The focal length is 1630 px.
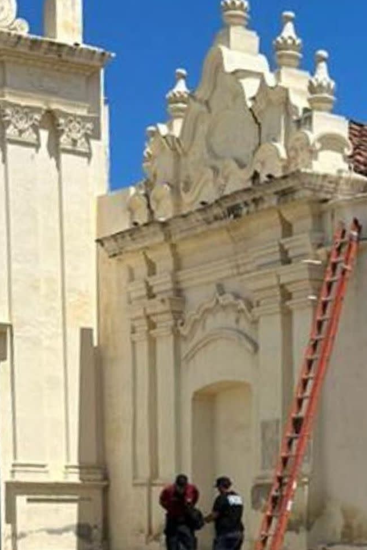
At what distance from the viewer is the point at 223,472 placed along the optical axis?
20917 mm

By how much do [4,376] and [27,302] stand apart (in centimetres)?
109

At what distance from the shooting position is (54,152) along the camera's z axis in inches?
916

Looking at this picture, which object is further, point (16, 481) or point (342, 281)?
point (16, 481)

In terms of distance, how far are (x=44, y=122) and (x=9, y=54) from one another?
1.10m

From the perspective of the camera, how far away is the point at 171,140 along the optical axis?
72.0 ft

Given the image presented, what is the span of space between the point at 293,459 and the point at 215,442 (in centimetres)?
319

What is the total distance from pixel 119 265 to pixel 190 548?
6.28m

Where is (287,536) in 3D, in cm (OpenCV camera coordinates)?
(118, 297, 1845)

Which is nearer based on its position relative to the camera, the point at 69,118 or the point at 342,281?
the point at 342,281

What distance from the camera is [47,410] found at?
2261 centimetres

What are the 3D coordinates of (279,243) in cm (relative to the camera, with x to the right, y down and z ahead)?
(113, -37, 1922)

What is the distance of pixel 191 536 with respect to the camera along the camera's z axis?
17614 millimetres

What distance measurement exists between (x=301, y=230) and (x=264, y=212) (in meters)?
0.61

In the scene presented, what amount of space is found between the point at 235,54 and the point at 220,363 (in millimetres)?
4031

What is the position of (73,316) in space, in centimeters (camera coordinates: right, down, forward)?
(-156, 59, 2306)

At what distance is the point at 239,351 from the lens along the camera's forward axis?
20138 millimetres

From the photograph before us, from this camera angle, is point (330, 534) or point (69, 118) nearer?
point (330, 534)

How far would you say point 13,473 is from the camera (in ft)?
72.6

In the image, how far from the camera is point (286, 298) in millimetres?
19211

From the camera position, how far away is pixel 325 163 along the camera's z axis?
1896cm
